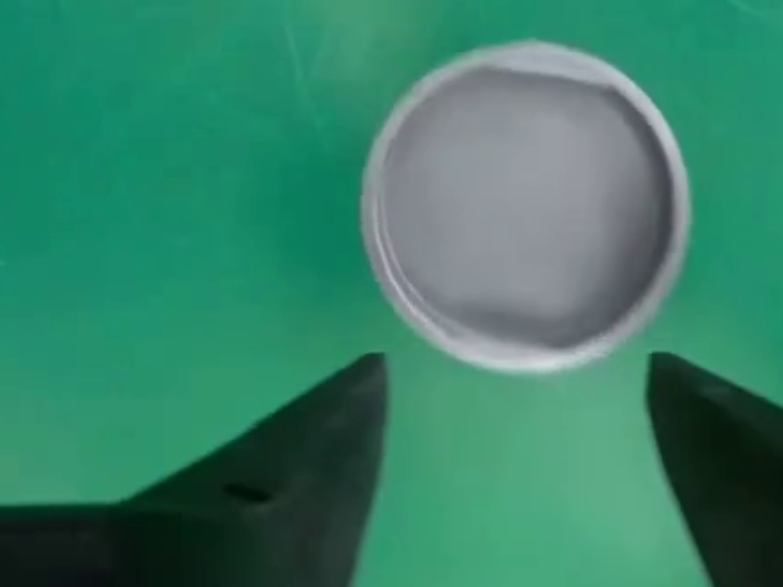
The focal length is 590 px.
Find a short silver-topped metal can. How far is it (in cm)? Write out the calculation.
Pixel: (523, 200)
Opposite edges: (525, 42), (525, 372)
Size in the image = 372 - 42 = 330 px
Actual size: about 7.0 cm
Distance from the camera = focal length * actual size / size in the image = 590 * 7.0 / 330 = 12.5 cm
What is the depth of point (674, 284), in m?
0.154
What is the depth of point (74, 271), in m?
0.155
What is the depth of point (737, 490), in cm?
7.9
